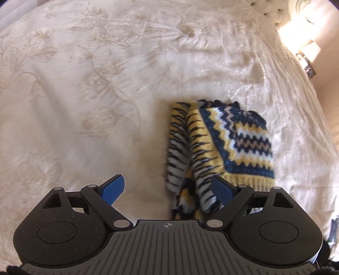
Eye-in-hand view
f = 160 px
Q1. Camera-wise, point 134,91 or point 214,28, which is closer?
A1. Point 134,91.

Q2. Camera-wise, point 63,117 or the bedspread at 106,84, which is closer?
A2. Point 63,117.

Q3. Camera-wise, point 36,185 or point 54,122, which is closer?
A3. Point 36,185.

